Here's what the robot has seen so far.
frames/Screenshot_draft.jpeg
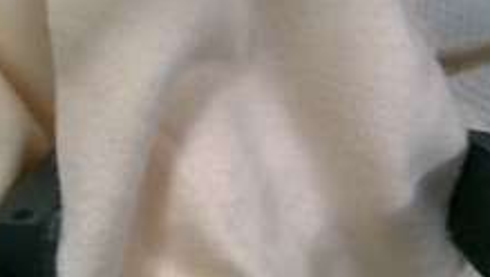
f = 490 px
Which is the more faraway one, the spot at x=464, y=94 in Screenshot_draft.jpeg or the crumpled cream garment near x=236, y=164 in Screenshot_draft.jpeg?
The spot at x=464, y=94 in Screenshot_draft.jpeg is the farther one.
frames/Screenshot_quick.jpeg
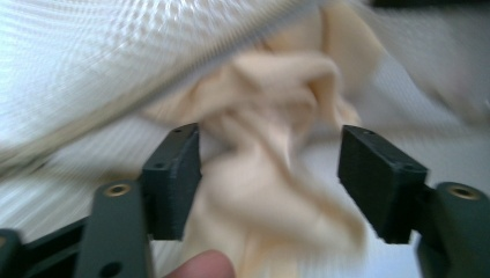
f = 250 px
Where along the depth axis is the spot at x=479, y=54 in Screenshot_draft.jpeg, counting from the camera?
Depth: 14.3 cm.
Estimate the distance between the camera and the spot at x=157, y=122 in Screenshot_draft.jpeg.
The camera is 7.1 cm from the spot at x=157, y=122 in Screenshot_draft.jpeg.
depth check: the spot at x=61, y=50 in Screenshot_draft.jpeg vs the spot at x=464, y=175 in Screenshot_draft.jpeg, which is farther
The spot at x=464, y=175 in Screenshot_draft.jpeg, by depth.
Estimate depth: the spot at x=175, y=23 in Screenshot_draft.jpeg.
7.0 cm.
